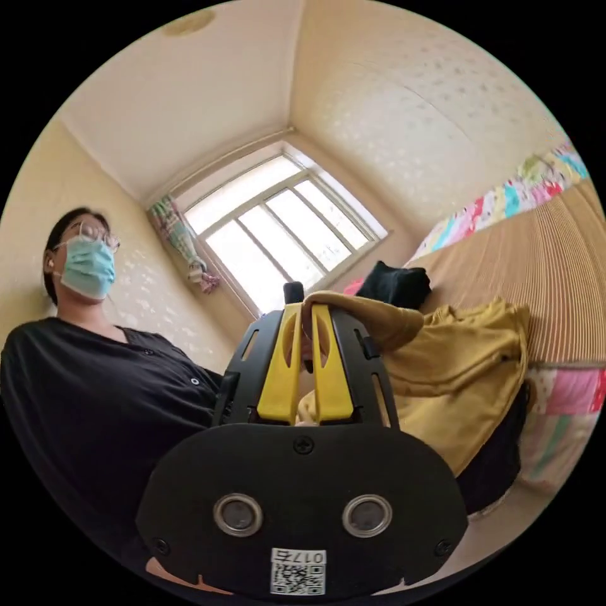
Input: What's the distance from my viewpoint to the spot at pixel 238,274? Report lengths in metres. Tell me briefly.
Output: Maybe 1.95 m.
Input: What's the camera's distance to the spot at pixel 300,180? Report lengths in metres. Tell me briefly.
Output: Close to 2.24 m.
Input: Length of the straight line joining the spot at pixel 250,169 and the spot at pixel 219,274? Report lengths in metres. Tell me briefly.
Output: They're about 1.85 m apart.
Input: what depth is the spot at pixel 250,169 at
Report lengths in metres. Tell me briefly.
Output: Roughly 2.19 m.
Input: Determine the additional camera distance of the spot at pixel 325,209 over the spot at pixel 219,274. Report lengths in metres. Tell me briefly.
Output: by 0.41 m
